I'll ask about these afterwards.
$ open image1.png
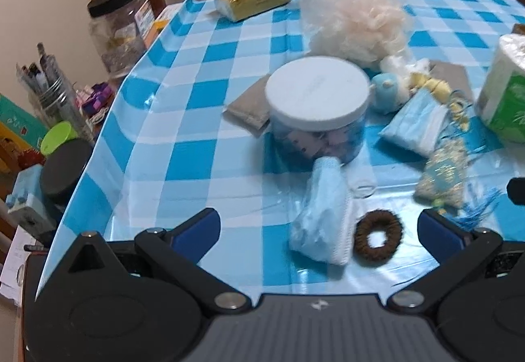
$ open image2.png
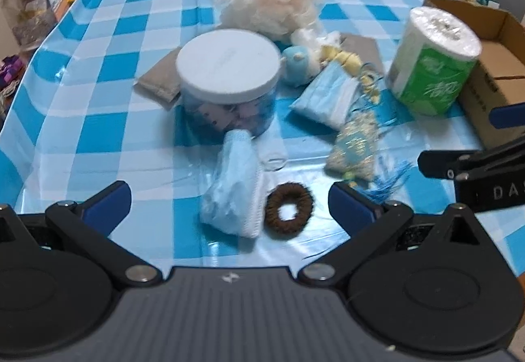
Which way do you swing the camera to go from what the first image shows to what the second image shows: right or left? right
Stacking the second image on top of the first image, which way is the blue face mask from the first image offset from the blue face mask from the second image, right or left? right
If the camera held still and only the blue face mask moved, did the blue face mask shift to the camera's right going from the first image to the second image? no
